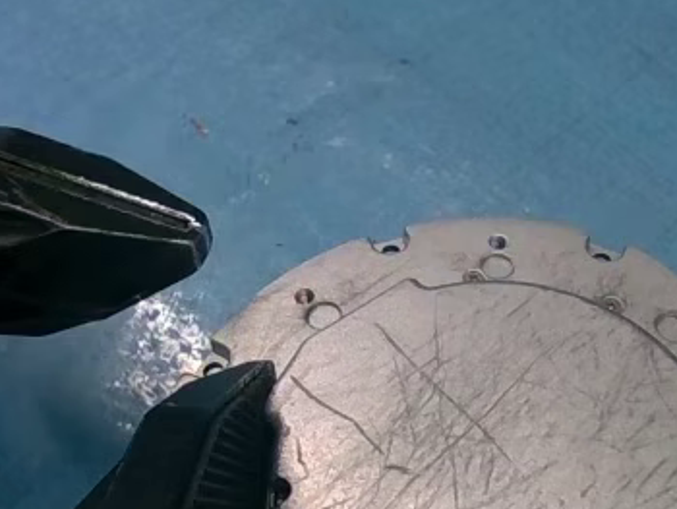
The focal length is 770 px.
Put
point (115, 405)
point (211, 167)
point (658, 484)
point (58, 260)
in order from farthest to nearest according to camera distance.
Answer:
point (211, 167), point (115, 405), point (58, 260), point (658, 484)

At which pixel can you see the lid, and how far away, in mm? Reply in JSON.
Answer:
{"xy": [498, 490], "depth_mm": 85}

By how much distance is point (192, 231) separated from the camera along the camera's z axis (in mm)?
114

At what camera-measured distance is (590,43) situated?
8.40 inches

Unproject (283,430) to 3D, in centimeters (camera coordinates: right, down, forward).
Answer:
(-0.7, 2.2, 9.5)

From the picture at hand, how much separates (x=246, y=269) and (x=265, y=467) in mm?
92

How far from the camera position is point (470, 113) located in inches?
7.97

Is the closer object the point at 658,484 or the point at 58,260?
the point at 658,484

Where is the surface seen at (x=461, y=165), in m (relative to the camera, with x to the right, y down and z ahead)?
(0.031, -0.022, 0.192)

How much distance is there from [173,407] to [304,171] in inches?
4.69

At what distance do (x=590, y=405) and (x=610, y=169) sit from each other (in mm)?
108

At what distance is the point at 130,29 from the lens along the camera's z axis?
0.245 m

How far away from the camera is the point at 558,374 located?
0.309 ft

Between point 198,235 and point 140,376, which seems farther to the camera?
point 140,376

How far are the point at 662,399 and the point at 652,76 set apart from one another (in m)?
0.137

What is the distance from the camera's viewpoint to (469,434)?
90mm

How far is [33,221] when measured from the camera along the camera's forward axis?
106mm

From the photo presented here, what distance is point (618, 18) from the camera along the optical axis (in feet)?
0.716
